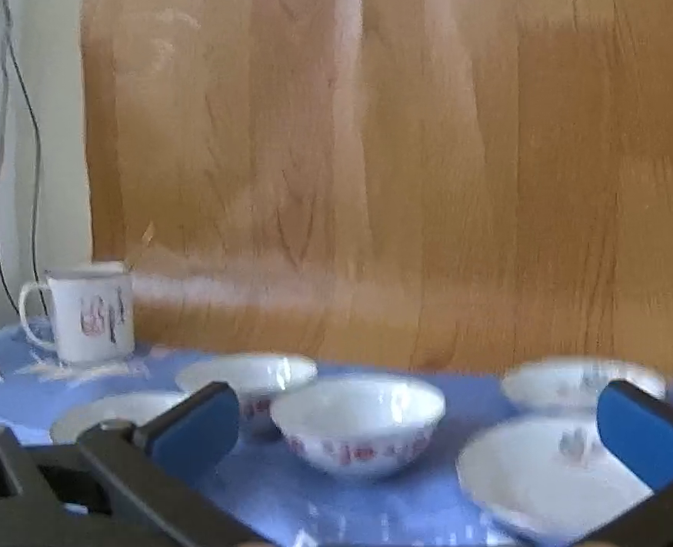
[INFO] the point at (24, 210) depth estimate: 69.0 centimeters
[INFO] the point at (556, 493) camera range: 25.4 centimeters
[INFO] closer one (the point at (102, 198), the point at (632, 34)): the point at (632, 34)
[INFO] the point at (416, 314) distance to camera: 52.4 centimeters
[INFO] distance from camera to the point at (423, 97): 50.2 centimeters
